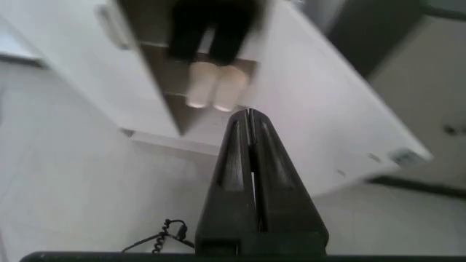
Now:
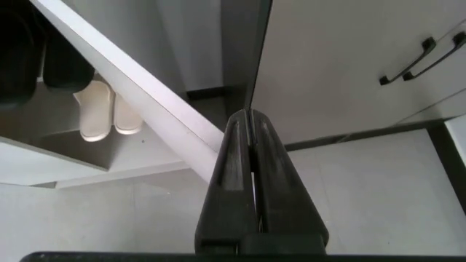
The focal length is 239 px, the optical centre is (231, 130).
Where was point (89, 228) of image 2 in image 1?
[146, 179]
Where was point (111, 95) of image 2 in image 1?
[216, 77]
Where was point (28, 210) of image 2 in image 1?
[105, 148]
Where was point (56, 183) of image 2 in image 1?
[133, 133]
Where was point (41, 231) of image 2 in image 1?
[109, 167]
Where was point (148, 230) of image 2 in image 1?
[192, 198]
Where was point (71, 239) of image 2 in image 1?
[130, 182]
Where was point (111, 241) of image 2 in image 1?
[159, 196]
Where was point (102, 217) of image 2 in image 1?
[158, 174]
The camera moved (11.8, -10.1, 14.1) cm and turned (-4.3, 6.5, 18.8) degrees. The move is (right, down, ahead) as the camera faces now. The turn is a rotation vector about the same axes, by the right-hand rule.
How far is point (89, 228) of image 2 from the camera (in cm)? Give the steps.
In image 1: (146, 179)
Lens distortion: small
Without the rotation = (146, 179) rotated by (4.3, -6.5, -18.8) degrees = (135, 192)
Parallax in x = 135 - 89 = 46 px
Pixels from centre = 135 - 231 = -96 px
Depth = (focal length * move right - pixels from centre * move ahead) / parallax = (239 * 11.8 - (-96) * 14.1) / 46 = (2820.2 - (-1353.6)) / 46 = 4173.8 / 46 = 90.7 cm
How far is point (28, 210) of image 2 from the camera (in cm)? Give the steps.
In image 1: (105, 148)
Lens distortion: small
Without the rotation = (105, 148) rotated by (4.3, -6.5, -18.8) degrees = (81, 177)
Parallax in x = 81 - 28 = 53 px
Pixels from centre = 81 - 231 = -150 px
Depth = (focal length * move right - pixels from centre * move ahead) / parallax = (239 * 11.8 - (-150) * 14.1) / 53 = (2820.2 - (-2115)) / 53 = 4935.2 / 53 = 93.1 cm
